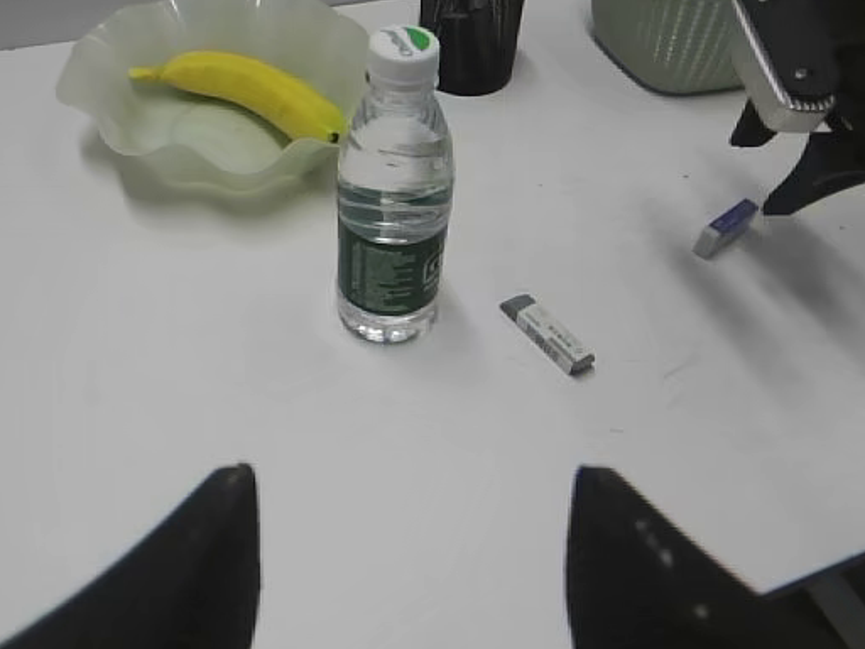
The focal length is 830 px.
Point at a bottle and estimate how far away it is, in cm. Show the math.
Location: (394, 208)
Edges: (337, 185), (453, 185)
Size in the image = 453 - 337 = 116 px
Physical size ~ 5.7 cm
Depth = focal length * physical size / size in the image = 830 * 5.7 / 116 = 40.8 cm
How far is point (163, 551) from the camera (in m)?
0.091
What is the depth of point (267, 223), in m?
0.530
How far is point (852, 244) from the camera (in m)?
0.547
